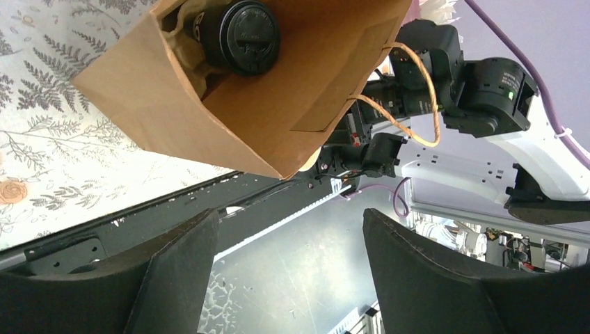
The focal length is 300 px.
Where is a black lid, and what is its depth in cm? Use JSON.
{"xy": [250, 35], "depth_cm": 36.4}
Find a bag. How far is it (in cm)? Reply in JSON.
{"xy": [250, 124], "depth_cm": 31.2}
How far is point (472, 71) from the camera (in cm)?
33.0
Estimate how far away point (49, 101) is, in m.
0.348
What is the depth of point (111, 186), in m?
0.399
